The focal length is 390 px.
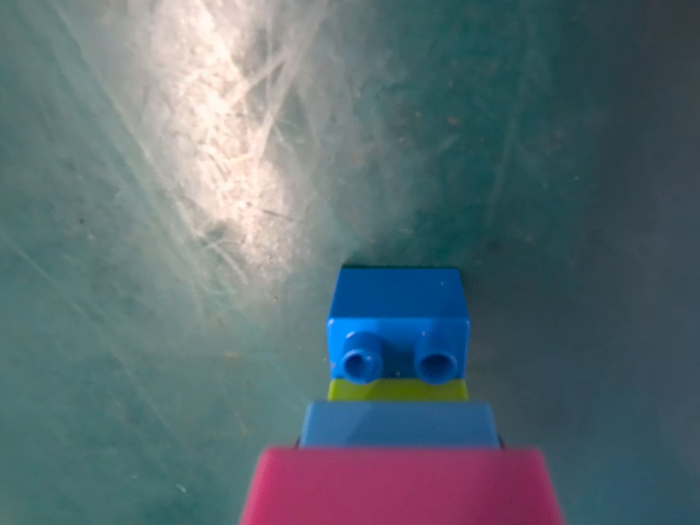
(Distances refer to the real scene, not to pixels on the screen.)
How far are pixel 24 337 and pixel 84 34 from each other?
3.44 inches

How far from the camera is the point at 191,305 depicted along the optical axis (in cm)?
11.4

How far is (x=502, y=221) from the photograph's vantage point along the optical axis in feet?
0.303

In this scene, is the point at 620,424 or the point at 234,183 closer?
the point at 234,183

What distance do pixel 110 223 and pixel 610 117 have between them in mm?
121

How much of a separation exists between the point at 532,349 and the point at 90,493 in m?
0.166

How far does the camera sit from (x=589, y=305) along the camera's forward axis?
0.330 feet

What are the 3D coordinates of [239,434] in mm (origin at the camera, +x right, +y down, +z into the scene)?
(-36, 53, 139)

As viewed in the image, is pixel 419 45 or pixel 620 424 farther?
pixel 620 424

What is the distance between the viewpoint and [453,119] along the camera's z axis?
0.270 feet

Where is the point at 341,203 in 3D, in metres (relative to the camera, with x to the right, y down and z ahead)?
(-0.002, -0.014, 0.095)

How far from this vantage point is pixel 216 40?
81 millimetres

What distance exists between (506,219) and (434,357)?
3.5 centimetres

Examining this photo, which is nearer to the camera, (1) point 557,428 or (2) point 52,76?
(2) point 52,76

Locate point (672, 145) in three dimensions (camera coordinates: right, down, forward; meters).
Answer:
(0.072, -0.024, 0.079)

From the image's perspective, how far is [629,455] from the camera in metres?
0.126

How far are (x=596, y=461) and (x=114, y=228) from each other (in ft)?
0.525

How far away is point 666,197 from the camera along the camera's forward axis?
0.085 m

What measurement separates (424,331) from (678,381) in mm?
86

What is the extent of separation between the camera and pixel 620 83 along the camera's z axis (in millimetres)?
75

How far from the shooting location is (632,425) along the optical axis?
119 millimetres
